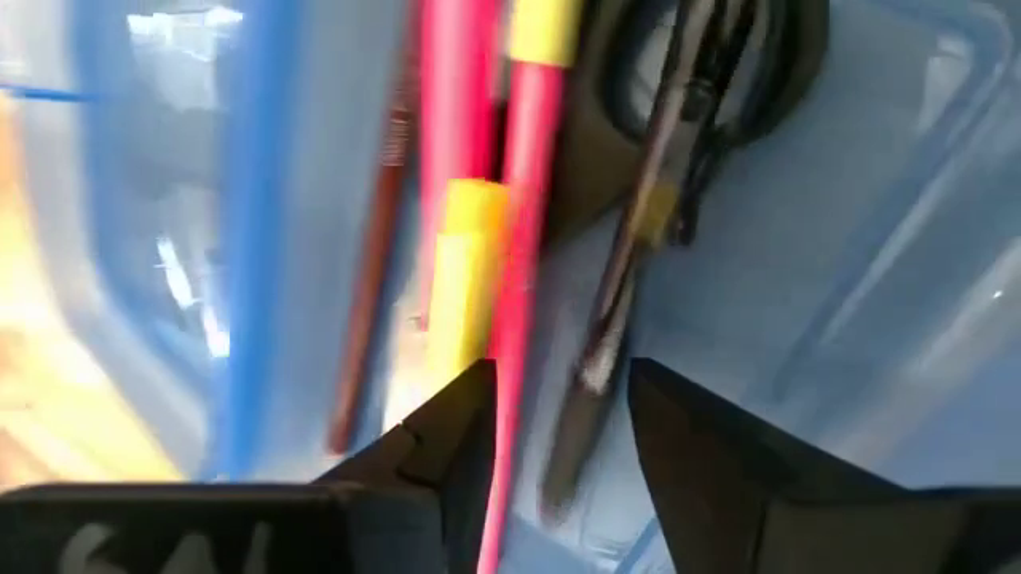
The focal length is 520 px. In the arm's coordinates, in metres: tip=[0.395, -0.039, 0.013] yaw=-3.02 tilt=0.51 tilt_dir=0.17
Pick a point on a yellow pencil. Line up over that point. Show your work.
Yellow pencil: at (463, 271)
Where the gripper would land: (579, 359)
Offset right in the image ~ -0.015 m
Offset up in the image ~ 0.025 m
Image right, in the arm's axes = (cos(yaw), sin(yaw)) = (cos(-3.02), sin(-3.02)) = (-0.993, -0.121)
Image up, in the arm's axes = (-sin(yaw), cos(yaw)) = (0.121, -0.993)
Move = offset right * image right + offset up * image up = -0.015 * (-0.993, -0.121) + 0.025 * (0.121, -0.993) = (0.018, -0.023) m
Target = tip + move = (0.395, -0.039) + (0.018, -0.023) = (0.413, -0.062) m
Length of the move = sqrt(0.018**2 + (-0.023)**2) = 0.029 m
Already lined up (within 0.02 m)? 0.029 >= 0.02, so no
